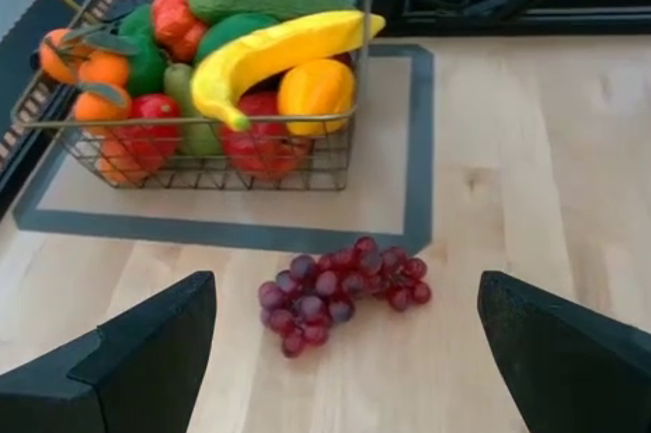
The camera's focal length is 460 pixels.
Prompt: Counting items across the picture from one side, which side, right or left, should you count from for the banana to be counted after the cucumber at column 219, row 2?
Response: left

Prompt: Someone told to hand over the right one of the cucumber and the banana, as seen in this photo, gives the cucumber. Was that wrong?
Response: yes

